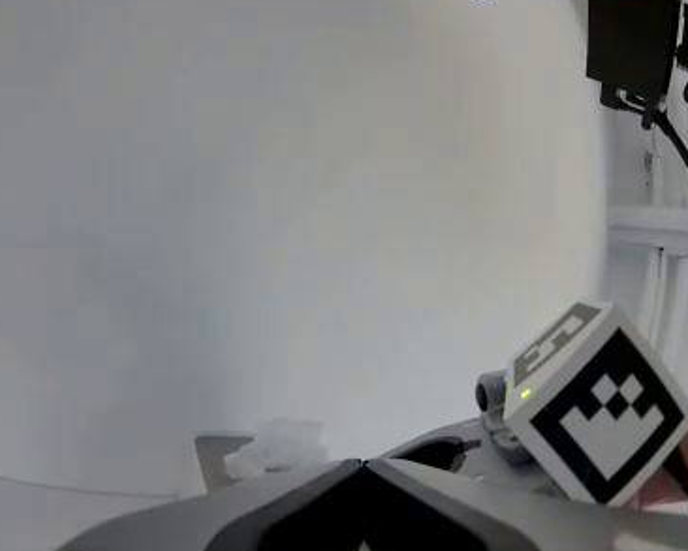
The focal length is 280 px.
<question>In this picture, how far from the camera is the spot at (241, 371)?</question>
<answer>Around 9.6 inches</answer>
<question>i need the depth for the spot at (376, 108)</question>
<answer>Around 12.1 inches</answer>
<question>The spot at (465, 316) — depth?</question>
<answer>Around 17.4 inches</answer>
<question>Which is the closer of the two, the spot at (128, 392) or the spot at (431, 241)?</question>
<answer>The spot at (128, 392)</answer>
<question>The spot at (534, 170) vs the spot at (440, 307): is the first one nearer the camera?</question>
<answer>No</answer>
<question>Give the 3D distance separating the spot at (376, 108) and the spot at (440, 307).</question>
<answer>Around 11.0 inches</answer>
